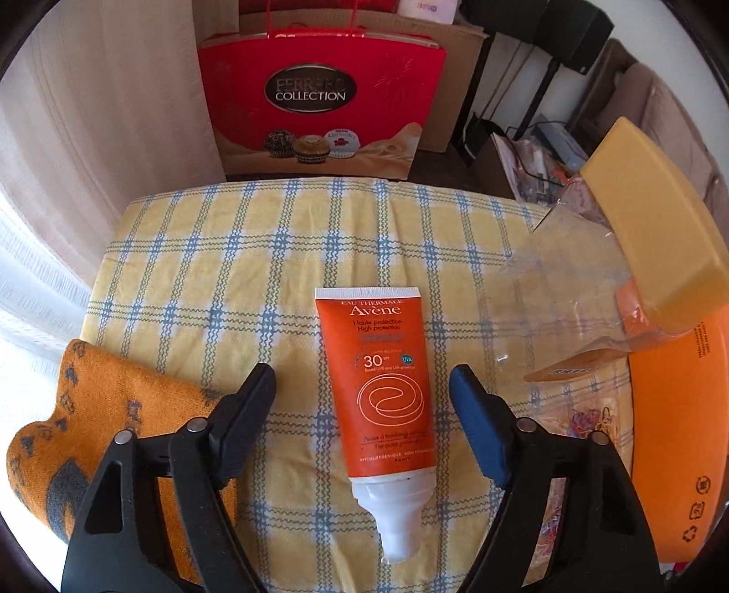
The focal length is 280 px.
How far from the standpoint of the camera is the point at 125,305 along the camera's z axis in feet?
0.415

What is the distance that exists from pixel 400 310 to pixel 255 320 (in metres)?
0.071

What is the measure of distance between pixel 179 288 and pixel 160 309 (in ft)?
0.055

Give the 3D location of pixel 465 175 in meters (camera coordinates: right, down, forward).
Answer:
(0.196, -0.226, 0.478)

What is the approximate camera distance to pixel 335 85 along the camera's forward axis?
0.934 ft

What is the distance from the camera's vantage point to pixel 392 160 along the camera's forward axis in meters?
0.406

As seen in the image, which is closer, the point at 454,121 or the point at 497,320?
the point at 497,320

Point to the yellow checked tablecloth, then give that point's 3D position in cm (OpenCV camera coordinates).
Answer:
(228, 256), at (-7.6, -2.2, 14.6)

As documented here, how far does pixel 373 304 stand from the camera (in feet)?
0.439

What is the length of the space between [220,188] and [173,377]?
128 mm

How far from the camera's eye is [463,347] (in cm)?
13.9

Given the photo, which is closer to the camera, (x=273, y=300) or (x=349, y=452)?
(x=349, y=452)

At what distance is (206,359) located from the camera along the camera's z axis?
0.396 ft

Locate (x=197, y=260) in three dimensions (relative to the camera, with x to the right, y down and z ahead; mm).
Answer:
(-96, -20, 144)

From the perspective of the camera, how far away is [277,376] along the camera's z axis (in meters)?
0.122

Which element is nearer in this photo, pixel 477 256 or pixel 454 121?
pixel 477 256

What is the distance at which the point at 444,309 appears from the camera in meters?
0.147

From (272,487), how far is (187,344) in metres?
0.081
